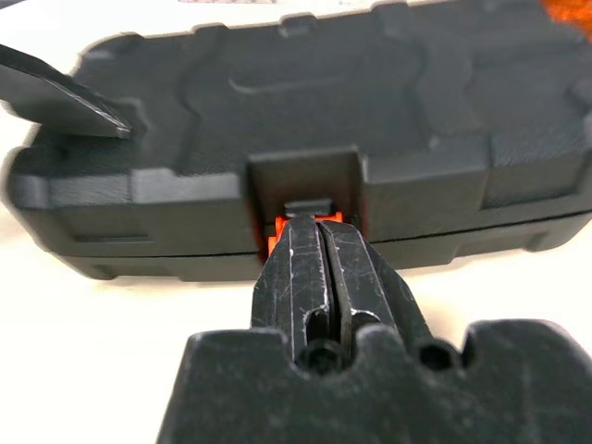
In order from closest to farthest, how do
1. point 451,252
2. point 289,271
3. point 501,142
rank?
point 289,271 → point 501,142 → point 451,252

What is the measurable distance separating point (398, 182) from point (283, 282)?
59 millimetres

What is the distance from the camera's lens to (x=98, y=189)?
125mm

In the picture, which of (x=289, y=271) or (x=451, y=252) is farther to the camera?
(x=451, y=252)

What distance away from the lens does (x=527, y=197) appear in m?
0.121

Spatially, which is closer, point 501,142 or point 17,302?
point 501,142

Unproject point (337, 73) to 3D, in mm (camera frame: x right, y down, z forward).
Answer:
(19, -61, 149)

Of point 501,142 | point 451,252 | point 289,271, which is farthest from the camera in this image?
point 451,252

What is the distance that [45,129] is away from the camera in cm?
14.7

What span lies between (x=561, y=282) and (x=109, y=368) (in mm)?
180

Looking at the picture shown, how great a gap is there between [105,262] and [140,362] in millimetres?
42

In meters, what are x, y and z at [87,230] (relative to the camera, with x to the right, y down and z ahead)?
(-0.076, 0.003, 0.135)

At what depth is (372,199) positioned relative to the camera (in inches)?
4.53

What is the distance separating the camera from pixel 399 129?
4.70 inches

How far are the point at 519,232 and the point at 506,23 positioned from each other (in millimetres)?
95

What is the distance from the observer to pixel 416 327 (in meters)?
0.061

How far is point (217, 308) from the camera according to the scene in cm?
15.1

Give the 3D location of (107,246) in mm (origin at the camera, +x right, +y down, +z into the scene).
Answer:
(-69, 9, 136)

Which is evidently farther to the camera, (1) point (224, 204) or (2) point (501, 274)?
(2) point (501, 274)

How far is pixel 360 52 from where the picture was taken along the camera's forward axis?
16.0cm

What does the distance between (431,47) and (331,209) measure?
0.280 ft

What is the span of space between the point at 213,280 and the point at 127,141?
6.5 cm

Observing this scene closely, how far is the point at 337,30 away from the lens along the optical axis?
0.178 meters
